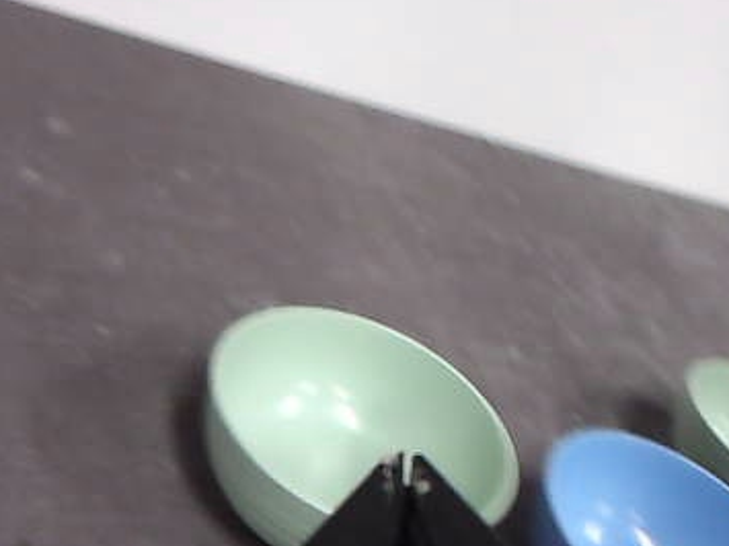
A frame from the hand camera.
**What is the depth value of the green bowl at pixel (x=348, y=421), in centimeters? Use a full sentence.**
Relative to the camera, the green bowl at pixel (x=348, y=421) sits at a depth of 44.3 cm.

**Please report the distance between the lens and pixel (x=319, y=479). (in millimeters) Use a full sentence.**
Measured from the camera, pixel (x=319, y=479) is 417 mm away.

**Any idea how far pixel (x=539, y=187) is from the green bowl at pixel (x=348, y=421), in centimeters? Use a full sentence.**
Measured point to point, pixel (x=539, y=187) and the green bowl at pixel (x=348, y=421) are 48.9 cm apart.

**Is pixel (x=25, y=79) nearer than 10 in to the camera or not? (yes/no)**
No

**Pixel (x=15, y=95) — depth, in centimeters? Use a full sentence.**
The distance from the camera to pixel (x=15, y=95) is 60.4 cm.

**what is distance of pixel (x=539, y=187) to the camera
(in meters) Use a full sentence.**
The estimated depth of pixel (x=539, y=187) from the camera is 0.875 m.

